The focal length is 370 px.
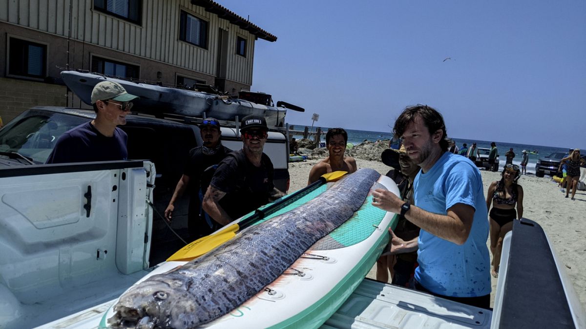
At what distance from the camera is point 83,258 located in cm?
237

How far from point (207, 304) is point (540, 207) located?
1346cm

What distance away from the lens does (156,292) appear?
1.84m

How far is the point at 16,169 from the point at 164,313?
1.05 meters

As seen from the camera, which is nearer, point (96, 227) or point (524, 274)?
point (524, 274)

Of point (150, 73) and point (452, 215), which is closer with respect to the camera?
point (452, 215)

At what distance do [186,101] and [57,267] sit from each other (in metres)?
5.29

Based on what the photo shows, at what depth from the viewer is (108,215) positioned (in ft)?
8.13

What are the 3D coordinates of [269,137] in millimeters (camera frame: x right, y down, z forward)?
(-371, -429, 5863)

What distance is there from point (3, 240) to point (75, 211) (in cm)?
40

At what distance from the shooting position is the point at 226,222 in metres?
3.38

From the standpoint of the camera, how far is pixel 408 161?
12.5 ft

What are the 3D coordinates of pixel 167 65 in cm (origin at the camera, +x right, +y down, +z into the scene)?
(-461, -365, 1370)

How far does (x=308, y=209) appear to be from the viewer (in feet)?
10.8

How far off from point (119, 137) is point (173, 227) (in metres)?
1.29

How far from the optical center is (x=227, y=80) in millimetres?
16641

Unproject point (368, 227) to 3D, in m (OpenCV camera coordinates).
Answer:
(0.70, 0.58, 3.43)

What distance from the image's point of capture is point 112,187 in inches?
96.3

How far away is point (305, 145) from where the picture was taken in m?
27.4

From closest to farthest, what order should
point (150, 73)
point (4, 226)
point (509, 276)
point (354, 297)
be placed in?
point (509, 276) < point (4, 226) < point (354, 297) < point (150, 73)

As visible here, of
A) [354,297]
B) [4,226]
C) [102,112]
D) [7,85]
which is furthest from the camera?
[7,85]

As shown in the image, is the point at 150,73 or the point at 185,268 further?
the point at 150,73

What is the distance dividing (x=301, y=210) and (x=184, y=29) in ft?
43.3
